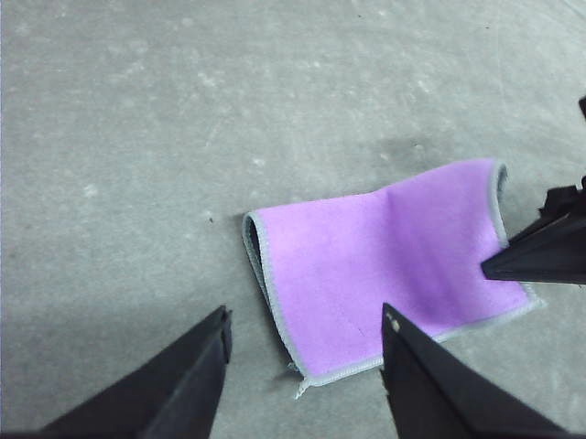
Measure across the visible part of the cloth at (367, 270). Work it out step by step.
Real size ≈ 16.5 cm
Edges: (269, 304), (502, 224)
Size in pixels = √((502 − 269)² + (304 − 224)²) = 246 px
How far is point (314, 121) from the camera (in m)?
0.392
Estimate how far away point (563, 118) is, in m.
0.569
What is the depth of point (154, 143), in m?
0.318
